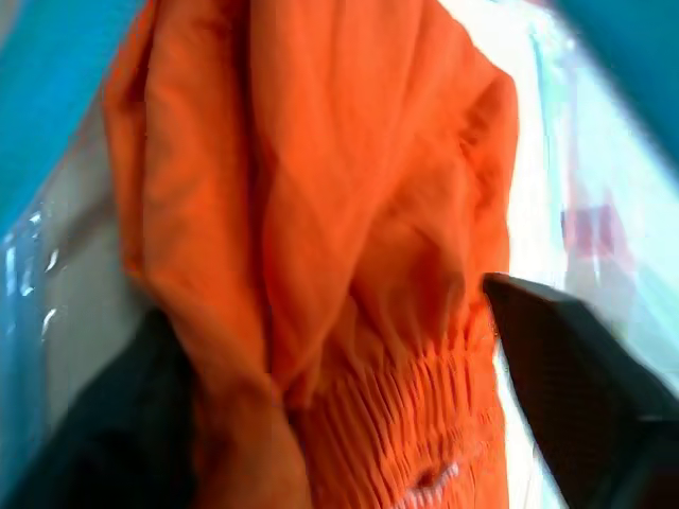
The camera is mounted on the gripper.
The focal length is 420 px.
When you look at this photo, can you tell me which of the two, the spot at pixel 156,283 or the spot at pixel 379,65, is positioned farther away from the camera that took it?
=> spot at pixel 379,65
How far away from the viewer does the cloth at 350,211 sit? Report lengths in cm.
=> 7.6
Need the closer of the spot at pixel 397,109 and the spot at pixel 135,337 to the camera.
=> spot at pixel 135,337
What is the depth value of the spot at pixel 407,494? Report lengths in cm.
=> 8.6
what depth is the spot at pixel 208,117 at
Report lengths in cm.
=> 7.2
Estimate depth: the spot at pixel 390,230. Report lengths in cm.
=> 9.9
Please determine how far apart the spot at pixel 379,65 and the cloth at 350,211 are. Report lengths in cm.
=> 3.6
